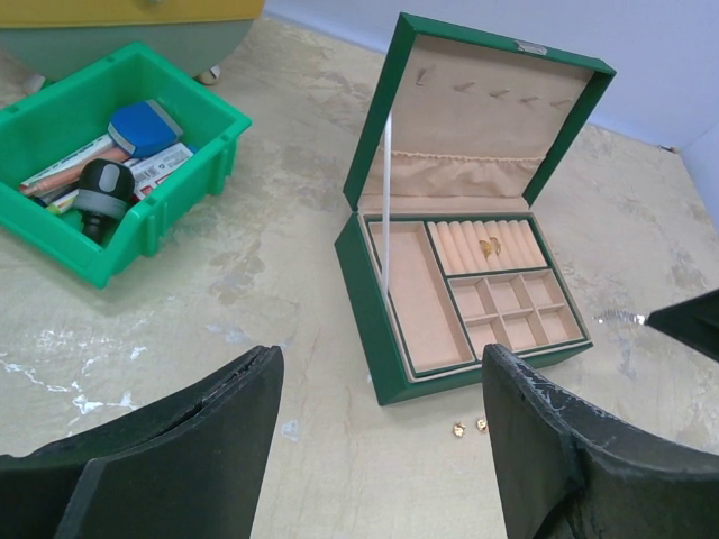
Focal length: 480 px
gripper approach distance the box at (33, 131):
239 mm
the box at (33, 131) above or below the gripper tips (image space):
above
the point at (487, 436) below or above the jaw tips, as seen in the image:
below
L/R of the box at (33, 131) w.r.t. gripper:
left
